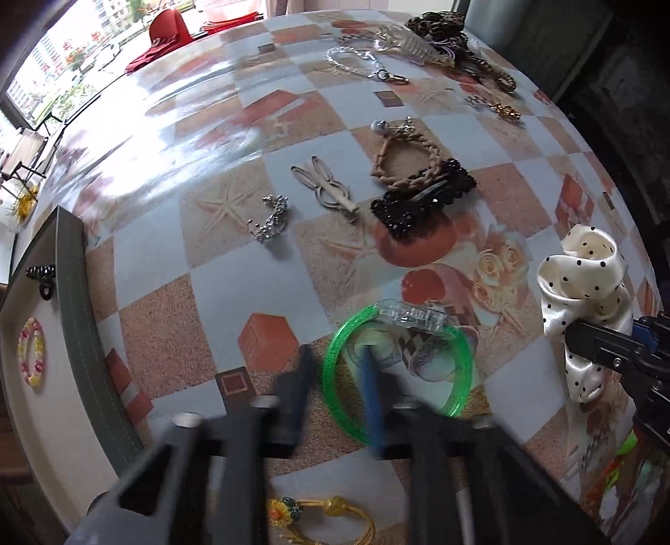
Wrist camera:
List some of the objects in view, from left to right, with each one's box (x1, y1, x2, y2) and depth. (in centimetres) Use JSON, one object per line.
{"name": "silver chain bracelet", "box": [250, 195, 288, 244], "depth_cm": 14.4}
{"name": "green glow bracelet", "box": [322, 304, 472, 444], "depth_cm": 12.6}
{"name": "black beaded hair clip", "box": [371, 158, 477, 240], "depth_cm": 14.4}
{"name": "brown braided hair tie", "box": [371, 117, 444, 192], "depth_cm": 16.1}

